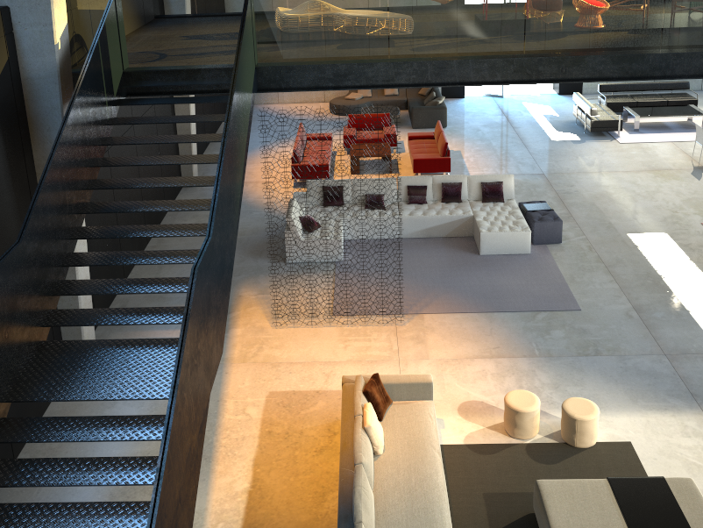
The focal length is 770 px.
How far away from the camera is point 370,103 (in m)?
21.6

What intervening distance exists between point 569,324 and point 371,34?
7.80 m

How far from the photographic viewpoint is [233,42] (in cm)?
1151

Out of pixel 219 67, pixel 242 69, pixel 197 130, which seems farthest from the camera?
pixel 197 130

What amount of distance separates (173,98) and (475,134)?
11.3 metres

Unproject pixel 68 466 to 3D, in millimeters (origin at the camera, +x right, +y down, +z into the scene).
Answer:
(-2270, 1592, 6530)

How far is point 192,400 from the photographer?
624 centimetres

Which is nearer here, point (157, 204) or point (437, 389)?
point (157, 204)

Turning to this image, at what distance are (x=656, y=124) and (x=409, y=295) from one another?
433 inches

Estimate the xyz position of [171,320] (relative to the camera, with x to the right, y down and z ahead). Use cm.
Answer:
(-172, 53, 754)

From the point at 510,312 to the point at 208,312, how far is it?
5.94 meters

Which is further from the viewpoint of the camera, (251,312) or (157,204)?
(251,312)

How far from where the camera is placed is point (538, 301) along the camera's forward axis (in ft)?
38.7

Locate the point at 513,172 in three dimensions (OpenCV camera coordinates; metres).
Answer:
(3.54, -1.99, 16.80)

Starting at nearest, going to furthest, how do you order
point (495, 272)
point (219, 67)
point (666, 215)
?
point (219, 67) → point (495, 272) → point (666, 215)

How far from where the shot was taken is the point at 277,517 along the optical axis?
8220 millimetres

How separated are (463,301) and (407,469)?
4.14 metres

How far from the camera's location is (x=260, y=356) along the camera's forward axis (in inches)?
424

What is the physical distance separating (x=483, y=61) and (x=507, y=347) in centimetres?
386

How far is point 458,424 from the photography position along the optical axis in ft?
30.8

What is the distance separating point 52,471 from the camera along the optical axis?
6482 mm

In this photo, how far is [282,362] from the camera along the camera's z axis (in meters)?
10.6

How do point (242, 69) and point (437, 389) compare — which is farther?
point (437, 389)
